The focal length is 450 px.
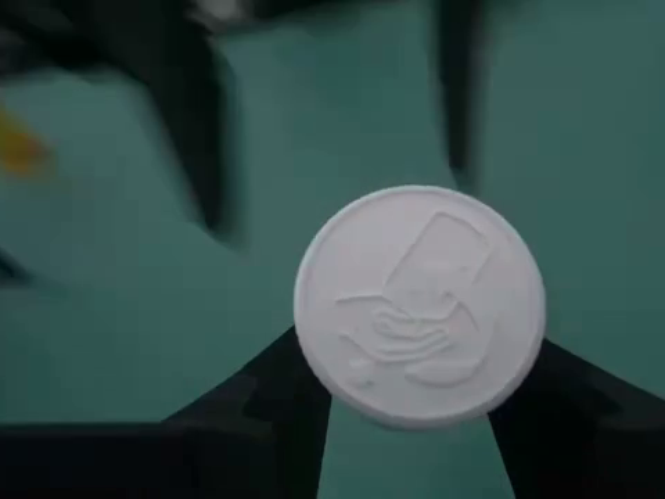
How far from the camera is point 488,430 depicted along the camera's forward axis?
18.3 centimetres

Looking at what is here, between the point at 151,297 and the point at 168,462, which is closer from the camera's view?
the point at 168,462

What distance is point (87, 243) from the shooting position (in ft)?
1.112

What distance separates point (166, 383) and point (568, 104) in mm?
288

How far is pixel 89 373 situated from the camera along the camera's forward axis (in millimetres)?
267

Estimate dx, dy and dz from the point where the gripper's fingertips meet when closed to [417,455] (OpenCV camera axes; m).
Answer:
(0.018, 0.067, 0.078)

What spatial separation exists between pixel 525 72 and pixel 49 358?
0.359m

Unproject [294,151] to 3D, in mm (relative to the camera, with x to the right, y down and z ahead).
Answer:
(-27, -70, 327)

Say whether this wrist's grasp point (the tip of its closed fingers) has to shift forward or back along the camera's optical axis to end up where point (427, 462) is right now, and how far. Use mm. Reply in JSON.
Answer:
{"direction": "forward", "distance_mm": 75}

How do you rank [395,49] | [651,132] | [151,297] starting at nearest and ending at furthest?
1. [651,132]
2. [151,297]
3. [395,49]

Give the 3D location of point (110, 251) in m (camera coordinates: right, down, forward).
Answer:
(-0.156, 0.002, 0.326)

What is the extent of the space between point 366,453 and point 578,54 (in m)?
0.288

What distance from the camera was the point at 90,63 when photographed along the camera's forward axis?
6.16 inches

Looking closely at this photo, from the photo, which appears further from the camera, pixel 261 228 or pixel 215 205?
pixel 261 228

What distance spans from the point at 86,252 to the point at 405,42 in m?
0.293

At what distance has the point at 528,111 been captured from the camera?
278 millimetres

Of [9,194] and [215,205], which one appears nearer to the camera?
[215,205]

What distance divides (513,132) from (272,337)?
0.190 metres

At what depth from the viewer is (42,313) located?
31.0 cm

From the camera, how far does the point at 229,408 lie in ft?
0.205

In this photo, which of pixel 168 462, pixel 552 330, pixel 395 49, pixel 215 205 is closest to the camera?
pixel 168 462

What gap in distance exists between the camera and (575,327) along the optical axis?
193mm

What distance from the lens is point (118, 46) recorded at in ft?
0.398

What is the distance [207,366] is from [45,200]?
0.820 feet

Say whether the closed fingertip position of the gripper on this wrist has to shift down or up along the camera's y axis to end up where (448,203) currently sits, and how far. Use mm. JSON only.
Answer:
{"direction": "up", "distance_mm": 26}

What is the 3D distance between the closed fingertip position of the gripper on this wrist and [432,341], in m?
0.054

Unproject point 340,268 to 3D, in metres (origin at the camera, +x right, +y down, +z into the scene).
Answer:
(0.001, 0.003, 0.060)
